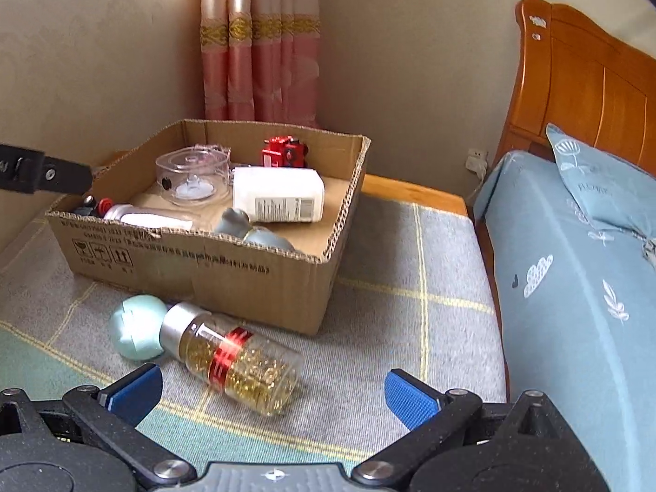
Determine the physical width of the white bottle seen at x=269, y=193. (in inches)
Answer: 3.2 in.
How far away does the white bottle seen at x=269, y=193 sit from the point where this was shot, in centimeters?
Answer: 30.2 cm.
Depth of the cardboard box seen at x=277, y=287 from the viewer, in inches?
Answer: 9.0 in.
